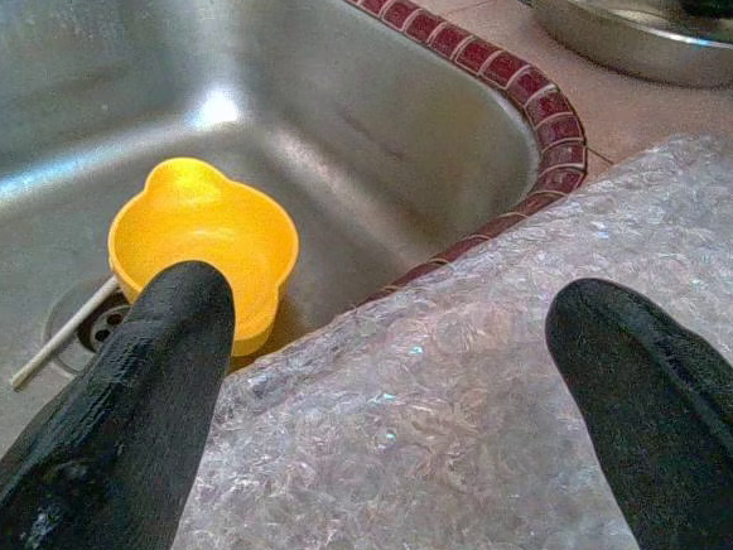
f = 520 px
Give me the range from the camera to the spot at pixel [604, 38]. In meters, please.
~0.254 meters.
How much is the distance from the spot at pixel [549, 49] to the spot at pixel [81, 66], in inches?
~11.9 inches.
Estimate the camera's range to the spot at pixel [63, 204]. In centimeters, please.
~35.9 centimeters.
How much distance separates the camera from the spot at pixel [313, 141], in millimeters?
~391 millimeters.
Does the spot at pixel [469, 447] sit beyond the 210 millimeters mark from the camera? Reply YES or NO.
NO.
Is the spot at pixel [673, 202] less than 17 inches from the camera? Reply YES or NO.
YES.
